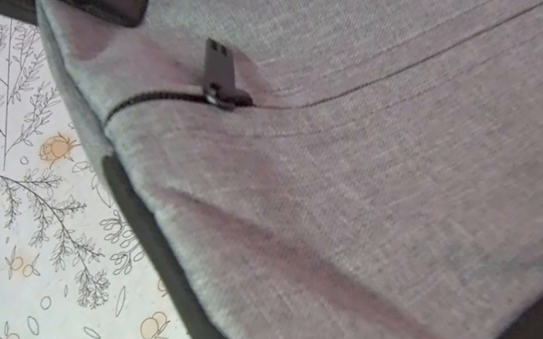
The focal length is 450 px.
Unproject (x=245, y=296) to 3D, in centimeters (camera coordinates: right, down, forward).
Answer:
(-0.5, 2.2, 8.2)

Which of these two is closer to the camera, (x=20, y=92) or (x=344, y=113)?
(x=344, y=113)

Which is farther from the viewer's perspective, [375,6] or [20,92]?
[20,92]

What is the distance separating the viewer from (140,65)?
0.12 meters

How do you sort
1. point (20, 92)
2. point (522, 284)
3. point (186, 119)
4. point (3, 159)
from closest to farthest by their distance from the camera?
point (522, 284), point (186, 119), point (3, 159), point (20, 92)

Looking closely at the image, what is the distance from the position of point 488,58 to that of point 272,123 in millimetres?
61

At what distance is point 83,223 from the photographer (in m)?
0.24

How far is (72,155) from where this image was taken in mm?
270

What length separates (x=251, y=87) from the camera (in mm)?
121

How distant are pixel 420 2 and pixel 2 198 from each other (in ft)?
0.81

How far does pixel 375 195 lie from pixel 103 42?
0.265 feet

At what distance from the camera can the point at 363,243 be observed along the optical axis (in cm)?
9.1

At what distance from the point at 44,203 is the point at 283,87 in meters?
0.19

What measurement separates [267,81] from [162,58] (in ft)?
0.09

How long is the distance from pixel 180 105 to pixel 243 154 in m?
0.02

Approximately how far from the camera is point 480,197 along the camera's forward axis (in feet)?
0.31

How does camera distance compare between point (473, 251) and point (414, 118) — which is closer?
point (473, 251)

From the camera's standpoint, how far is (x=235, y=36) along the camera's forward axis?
0.13 metres

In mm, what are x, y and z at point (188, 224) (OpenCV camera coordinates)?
(-16, 11, 89)

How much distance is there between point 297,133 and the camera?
11.1 centimetres

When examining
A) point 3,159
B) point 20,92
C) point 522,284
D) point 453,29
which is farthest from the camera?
point 20,92

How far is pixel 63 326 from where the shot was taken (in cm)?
21.7

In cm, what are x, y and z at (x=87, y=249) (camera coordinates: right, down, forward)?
(-9.4, 4.0, 23.6)
